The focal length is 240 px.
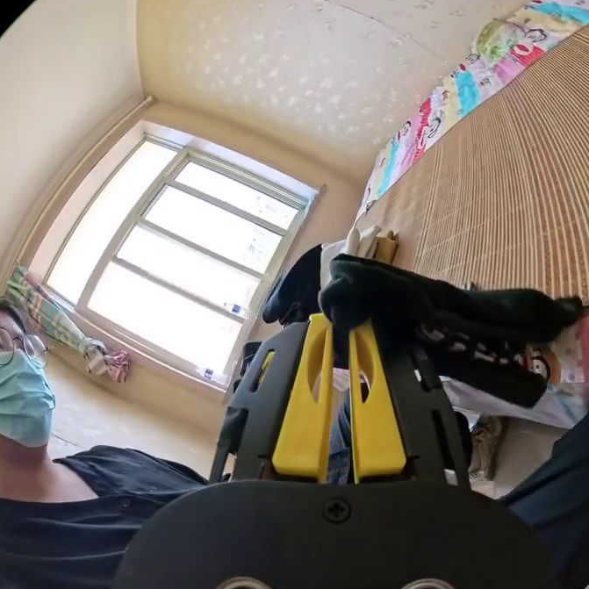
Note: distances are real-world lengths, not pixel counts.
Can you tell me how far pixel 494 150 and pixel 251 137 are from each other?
7.428 feet

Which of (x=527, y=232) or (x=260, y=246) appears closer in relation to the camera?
(x=527, y=232)

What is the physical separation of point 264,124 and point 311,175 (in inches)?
26.66

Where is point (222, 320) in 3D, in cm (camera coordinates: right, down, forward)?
(-58.5, 20.3, 194.3)

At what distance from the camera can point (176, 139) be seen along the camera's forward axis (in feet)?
7.075

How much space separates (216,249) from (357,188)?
1.423 m

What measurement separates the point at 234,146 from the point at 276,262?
48.38 inches

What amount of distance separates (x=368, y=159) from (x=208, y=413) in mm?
2452

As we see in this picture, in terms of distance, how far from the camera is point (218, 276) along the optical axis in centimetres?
203.4

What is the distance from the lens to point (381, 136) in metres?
1.694

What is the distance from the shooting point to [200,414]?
1.594 metres

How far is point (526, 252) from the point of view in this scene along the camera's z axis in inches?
11.05

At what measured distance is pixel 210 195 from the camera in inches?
87.77

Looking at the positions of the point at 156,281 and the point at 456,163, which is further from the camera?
the point at 156,281

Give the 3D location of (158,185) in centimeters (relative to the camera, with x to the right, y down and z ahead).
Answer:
(-136.7, -108.1, 214.5)

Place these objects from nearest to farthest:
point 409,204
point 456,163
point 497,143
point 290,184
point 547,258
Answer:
point 547,258, point 497,143, point 456,163, point 409,204, point 290,184

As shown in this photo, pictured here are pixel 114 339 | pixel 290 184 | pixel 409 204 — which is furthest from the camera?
pixel 290 184

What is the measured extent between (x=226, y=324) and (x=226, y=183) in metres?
1.392

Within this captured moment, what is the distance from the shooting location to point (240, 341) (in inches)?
74.37

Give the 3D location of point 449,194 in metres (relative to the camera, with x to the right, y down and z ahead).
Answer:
(0.444, -0.310, 0.598)

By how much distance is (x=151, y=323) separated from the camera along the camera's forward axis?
1.830 metres

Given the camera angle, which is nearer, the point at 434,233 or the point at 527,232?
the point at 527,232

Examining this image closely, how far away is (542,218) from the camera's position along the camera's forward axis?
0.854ft
